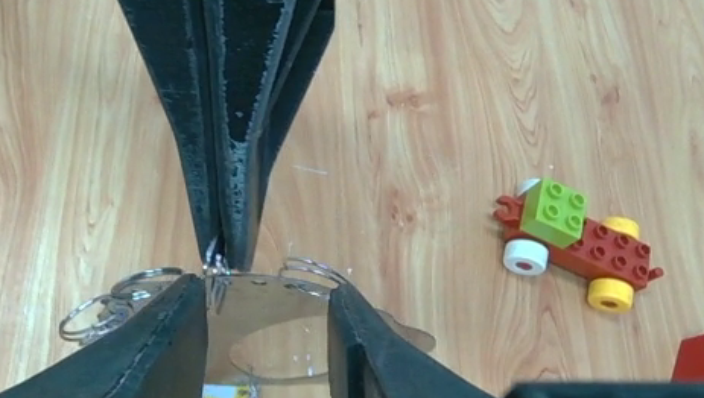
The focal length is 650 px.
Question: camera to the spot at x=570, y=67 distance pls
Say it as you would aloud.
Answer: Twenty-one inches.

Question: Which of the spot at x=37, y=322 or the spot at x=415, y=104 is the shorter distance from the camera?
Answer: The spot at x=37, y=322.

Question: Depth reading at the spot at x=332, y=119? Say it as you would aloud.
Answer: Eighteen inches.

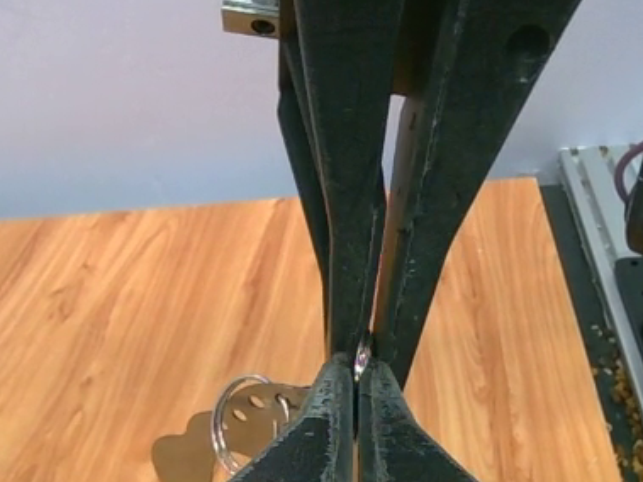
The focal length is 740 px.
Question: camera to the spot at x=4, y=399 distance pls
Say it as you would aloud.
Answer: Twenty-two inches.

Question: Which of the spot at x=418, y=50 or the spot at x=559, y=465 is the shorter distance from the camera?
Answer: The spot at x=418, y=50.

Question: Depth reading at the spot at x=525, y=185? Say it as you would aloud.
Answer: Twenty-eight inches.

